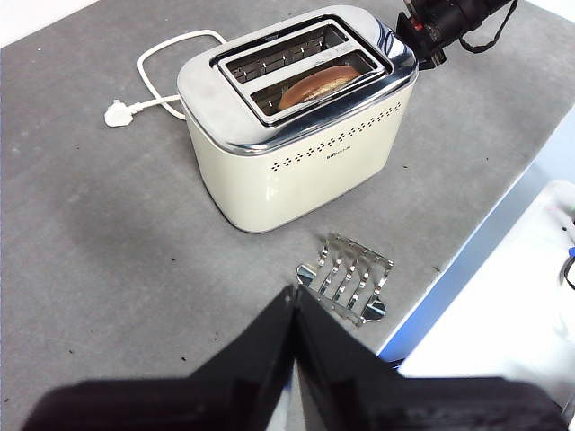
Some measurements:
**Question:** How far is the rack at pixel (x=349, y=282) from where the picture was taken? Tell me briefly.
**Answer:** 50.0 centimeters.

**Question:** How far off is the spot at (x=267, y=376) from the rack at pixel (x=349, y=282)? Tell me briefly.
**Answer:** Approximately 42.8 centimeters.

**Question:** Is the spot at (x=267, y=376) nearer the camera than the spot at (x=393, y=170), or is it the reverse? Tell me briefly.
**Answer:** The closer one is the spot at (x=267, y=376).

**Question:** Work out how far the spot at (x=266, y=386) is from the camera's viewpoint. Tell me briefly.
**Answer:** Roughly 8.0 centimeters from the viewpoint.

**Question:** Relative to the camera, is the spot at (x=42, y=395) farther off than the spot at (x=110, y=112)?
**Answer:** no

